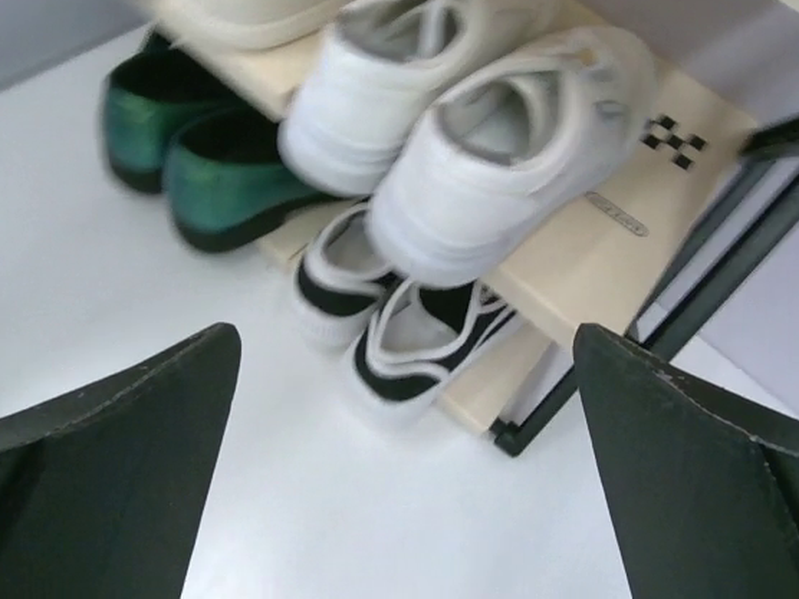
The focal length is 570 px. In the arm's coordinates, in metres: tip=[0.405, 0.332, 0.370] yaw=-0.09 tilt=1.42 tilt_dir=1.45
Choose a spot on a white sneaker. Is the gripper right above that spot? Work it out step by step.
White sneaker: pixel (405, 42)
Going straight down, the gripper lands at: (314, 510)
Error right in the image ≈ 0.008 m
Error up in the image ≈ 0.181 m
Image right, in the arm's axes = (cos(yaw), sin(yaw)) = (cos(-0.09), sin(-0.09)) = (0.996, -0.090)
Image up, in the arm's axes = (-sin(yaw), cos(yaw)) = (0.090, 0.996)
Move = error right · image right + error up · image up = 0.008 · (0.996, -0.090) + 0.181 · (0.090, 0.996) = (0.024, 0.180) m
Goal = tip + move = (0.405, 0.332) + (0.024, 0.180) = (0.429, 0.512) m
Length of the move = √(0.024² + 0.180²) = 0.182 m
Lined up (within 0.02 m)? 0.182 ≥ 0.02, so no
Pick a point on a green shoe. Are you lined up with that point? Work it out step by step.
Green shoe: pixel (233, 193)
Going straight down, the gripper lands at: (314, 510)
Error right in the image ≈ -0.091 m
Error up in the image ≈ 0.219 m
Image right, in the arm's axes = (cos(yaw), sin(yaw)) = (cos(-0.09), sin(-0.09)) = (0.996, -0.090)
Image up, in the arm's axes = (-sin(yaw), cos(yaw)) = (0.090, 0.996)
Move = error right · image right + error up · image up = -0.091 · (0.996, -0.090) + 0.219 · (0.090, 0.996) = (-0.071, 0.226) m
Goal = tip + move = (0.405, 0.332) + (-0.071, 0.226) = (0.334, 0.558) m
Length of the move = √((-0.071)² + 0.226²) = 0.237 m
Lined up (within 0.02 m)? 0.237 ≥ 0.02, so no
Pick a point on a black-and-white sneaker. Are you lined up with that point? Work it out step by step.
Black-and-white sneaker: pixel (341, 282)
Going straight down, the gripper lands at: (314, 510)
Error right in the image ≈ -0.001 m
Error up in the image ≈ 0.144 m
Image right, in the arm's axes = (cos(yaw), sin(yaw)) = (cos(-0.09), sin(-0.09)) = (0.996, -0.090)
Image up, in the arm's axes = (-sin(yaw), cos(yaw)) = (0.090, 0.996)
Move = error right · image right + error up · image up = -0.001 · (0.996, -0.090) + 0.144 · (0.090, 0.996) = (0.012, 0.144) m
Goal = tip + move = (0.405, 0.332) + (0.012, 0.144) = (0.417, 0.476) m
Length of the move = √(0.012² + 0.144²) = 0.144 m
Lined up (within 0.02 m)? 0.144 ≥ 0.02, so no
